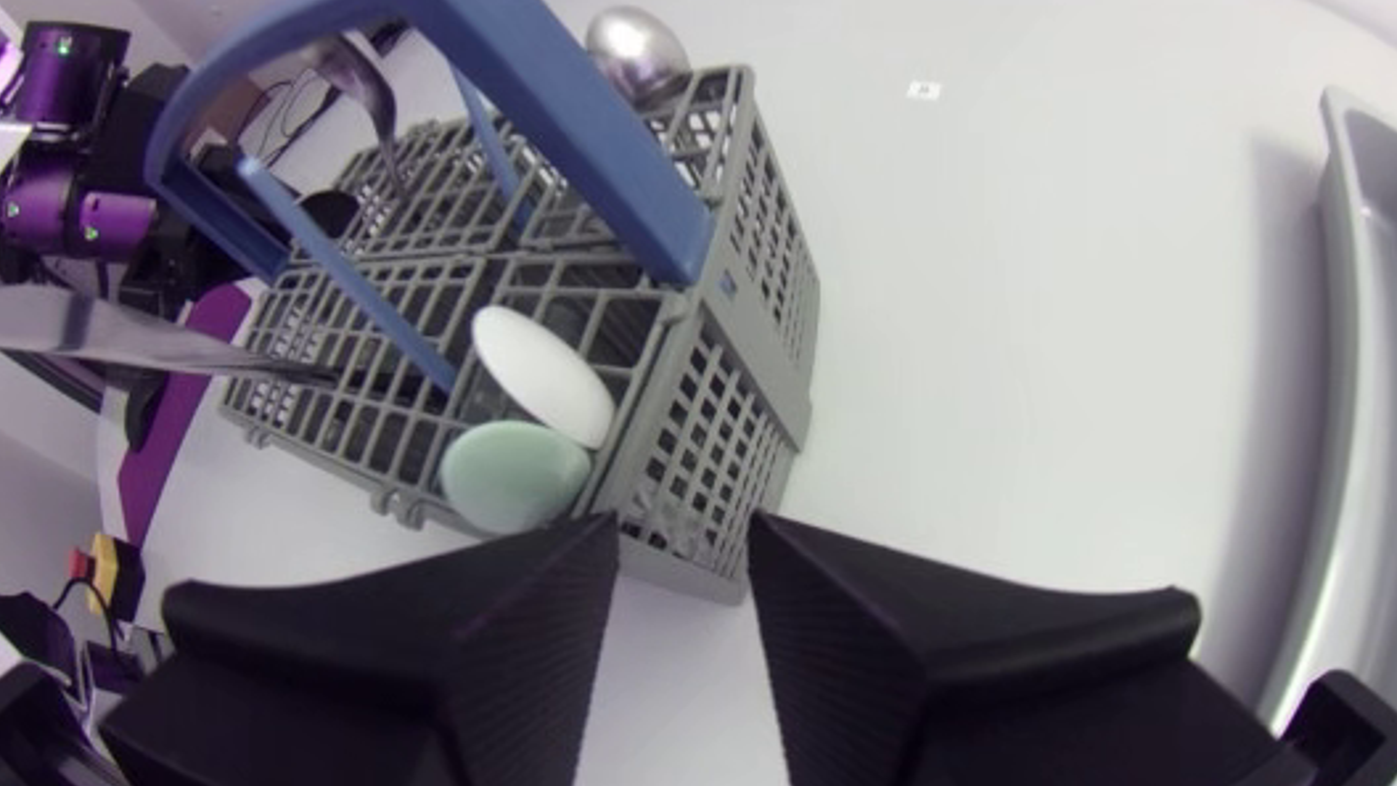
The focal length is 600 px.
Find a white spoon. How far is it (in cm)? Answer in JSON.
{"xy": [541, 374], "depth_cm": 11.1}
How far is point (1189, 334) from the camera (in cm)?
18.3
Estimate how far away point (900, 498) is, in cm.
20.7
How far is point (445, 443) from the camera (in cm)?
13.9
